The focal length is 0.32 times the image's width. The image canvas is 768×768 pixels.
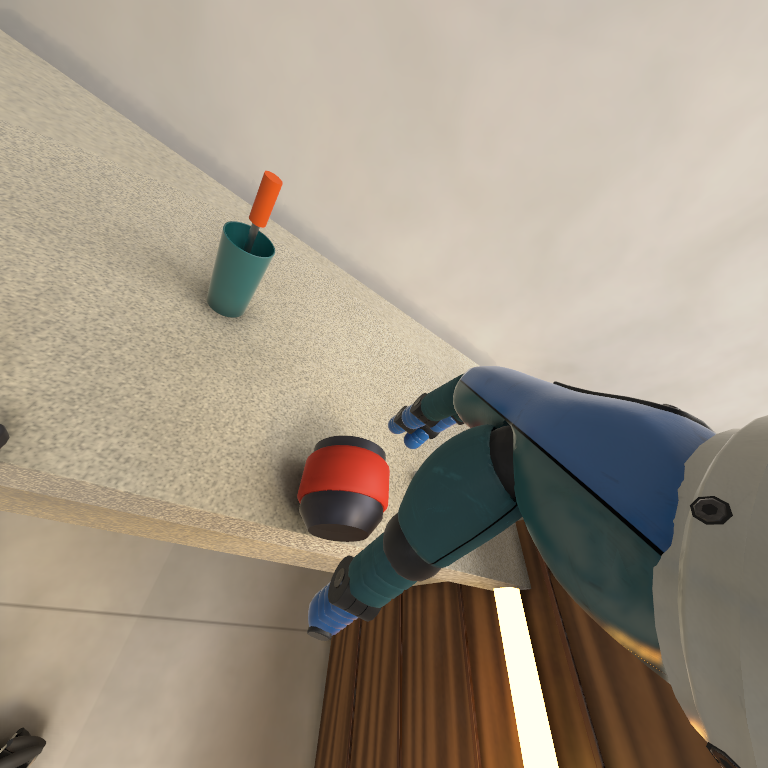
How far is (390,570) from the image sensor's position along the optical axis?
9.5 cm

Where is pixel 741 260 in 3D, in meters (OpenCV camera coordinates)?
(0.952, -0.329, 0.753)

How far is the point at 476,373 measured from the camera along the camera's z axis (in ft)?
0.396

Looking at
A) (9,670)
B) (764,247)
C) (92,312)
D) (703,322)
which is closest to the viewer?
(92,312)

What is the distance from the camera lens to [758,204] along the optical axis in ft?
2.169

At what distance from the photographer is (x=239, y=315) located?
468 millimetres

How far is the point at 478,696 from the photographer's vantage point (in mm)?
548

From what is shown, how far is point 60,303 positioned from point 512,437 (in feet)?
1.613

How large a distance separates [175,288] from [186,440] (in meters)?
0.247

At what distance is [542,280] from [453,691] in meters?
1.018

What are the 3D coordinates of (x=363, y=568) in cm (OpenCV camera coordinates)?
(-0.7, 6.6, 10.2)

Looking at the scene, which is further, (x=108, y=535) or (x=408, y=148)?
(x=108, y=535)

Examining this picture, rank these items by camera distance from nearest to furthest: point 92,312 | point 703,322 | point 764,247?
point 92,312
point 764,247
point 703,322

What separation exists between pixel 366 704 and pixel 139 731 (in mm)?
528

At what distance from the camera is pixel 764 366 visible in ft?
3.312

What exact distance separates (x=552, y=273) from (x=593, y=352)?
0.388m

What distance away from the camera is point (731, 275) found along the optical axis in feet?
2.569

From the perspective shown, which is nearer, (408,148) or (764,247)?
(408,148)

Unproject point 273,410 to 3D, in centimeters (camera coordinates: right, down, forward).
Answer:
(-16.4, 3.9, 42.0)

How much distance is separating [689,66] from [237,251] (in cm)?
86.2

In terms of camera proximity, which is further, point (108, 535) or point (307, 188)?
point (108, 535)

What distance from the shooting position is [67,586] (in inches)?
27.54

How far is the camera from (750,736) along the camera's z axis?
0.030 meters
